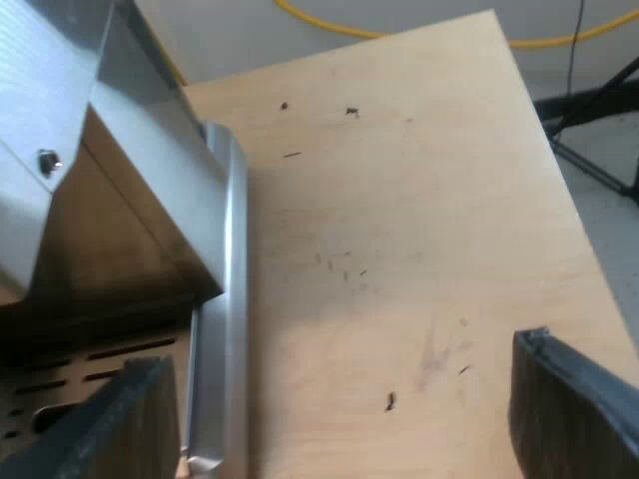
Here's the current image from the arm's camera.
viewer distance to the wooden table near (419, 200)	51.7 centimeters
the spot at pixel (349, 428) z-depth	41.7 centimeters
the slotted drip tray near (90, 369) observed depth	42.5 centimeters
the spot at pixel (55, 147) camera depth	25.6 centimeters
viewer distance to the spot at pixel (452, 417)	40.5 centimeters
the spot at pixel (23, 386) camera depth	43.1 centimeters
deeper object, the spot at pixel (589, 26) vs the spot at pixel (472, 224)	the spot at pixel (589, 26)
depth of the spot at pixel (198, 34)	113.6 centimeters
